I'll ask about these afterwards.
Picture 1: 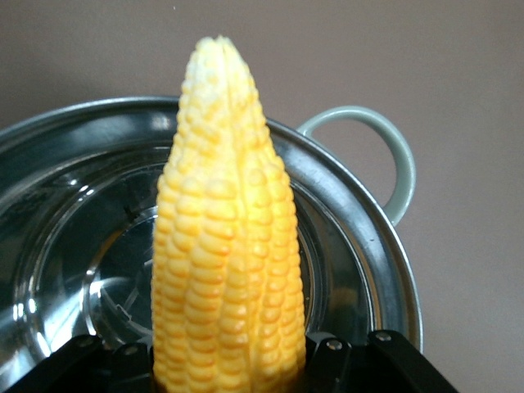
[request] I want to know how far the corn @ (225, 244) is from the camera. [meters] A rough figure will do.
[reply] ~0.09 m.
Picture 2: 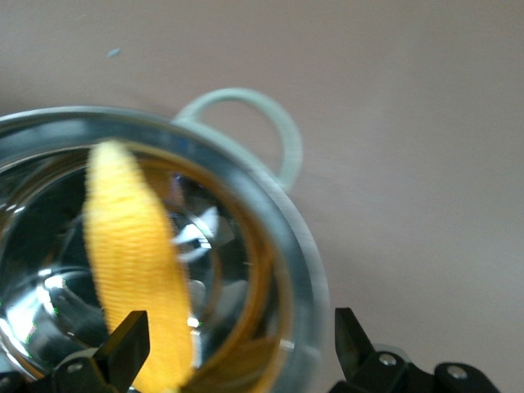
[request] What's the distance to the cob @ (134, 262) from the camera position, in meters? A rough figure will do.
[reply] ~0.19 m.
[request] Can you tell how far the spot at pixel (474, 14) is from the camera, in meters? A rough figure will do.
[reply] ~0.33 m.
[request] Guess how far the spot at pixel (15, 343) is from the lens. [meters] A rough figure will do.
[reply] ~0.24 m.
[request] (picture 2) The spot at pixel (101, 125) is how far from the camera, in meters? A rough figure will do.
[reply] ~0.17 m.
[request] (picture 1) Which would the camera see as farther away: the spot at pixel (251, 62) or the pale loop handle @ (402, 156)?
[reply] The spot at pixel (251, 62).
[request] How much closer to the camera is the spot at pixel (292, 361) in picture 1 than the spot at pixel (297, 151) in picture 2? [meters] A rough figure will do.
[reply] 0.21 m.
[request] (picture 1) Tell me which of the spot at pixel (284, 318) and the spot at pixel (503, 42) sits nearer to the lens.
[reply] The spot at pixel (284, 318).
